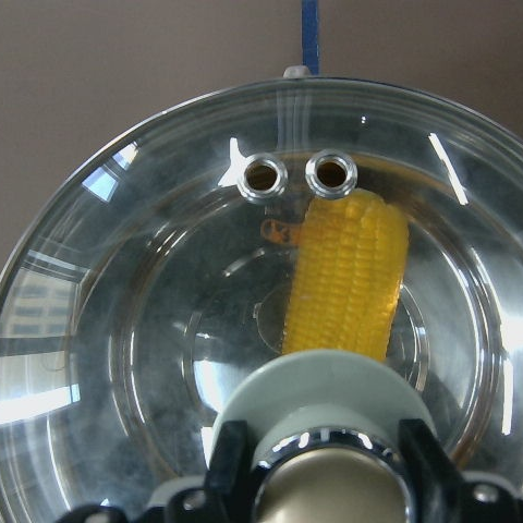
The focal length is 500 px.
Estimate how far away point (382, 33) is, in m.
0.303
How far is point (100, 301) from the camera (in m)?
0.227
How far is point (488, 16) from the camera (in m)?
0.303
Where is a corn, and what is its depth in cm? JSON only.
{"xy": [350, 283], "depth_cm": 22.0}
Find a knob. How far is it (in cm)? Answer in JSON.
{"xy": [331, 496], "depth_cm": 12.4}
